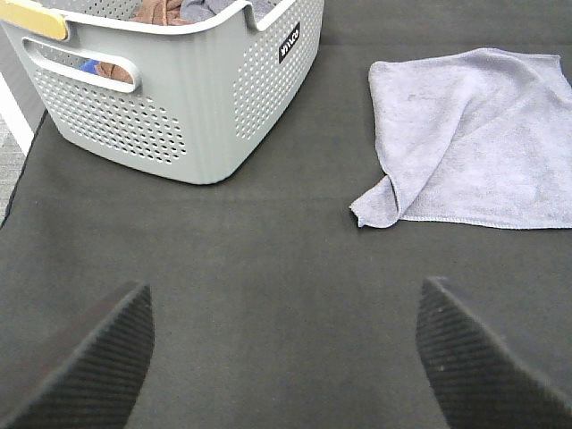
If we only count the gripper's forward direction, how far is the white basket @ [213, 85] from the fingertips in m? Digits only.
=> 0.296
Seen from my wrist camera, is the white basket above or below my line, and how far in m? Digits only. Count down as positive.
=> -0.025
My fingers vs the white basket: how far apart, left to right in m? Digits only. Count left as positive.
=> 0.058
